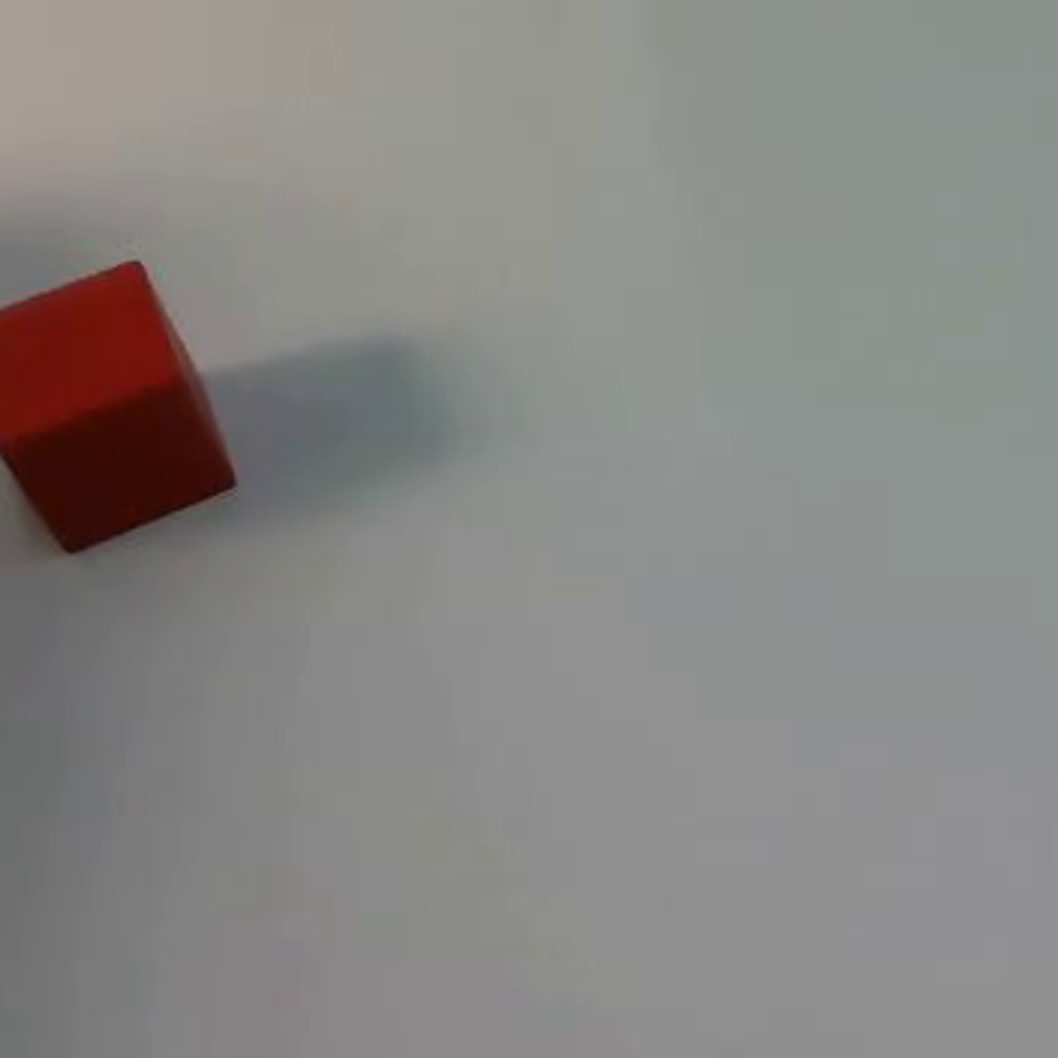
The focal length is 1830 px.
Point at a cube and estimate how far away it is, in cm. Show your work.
Pixel: (100, 407)
Edge pixels: (48, 291), (141, 523)
Size in pixels = sqrt((141 - 48)^2 + (523 - 291)^2) = 250 px
Actual size ≈ 6.8 cm
Distance = focal length * actual size / size in pixels = 1830 * 6.8 / 250 = 49.8 cm
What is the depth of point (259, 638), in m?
0.486
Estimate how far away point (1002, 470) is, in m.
0.502
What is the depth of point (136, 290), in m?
0.505
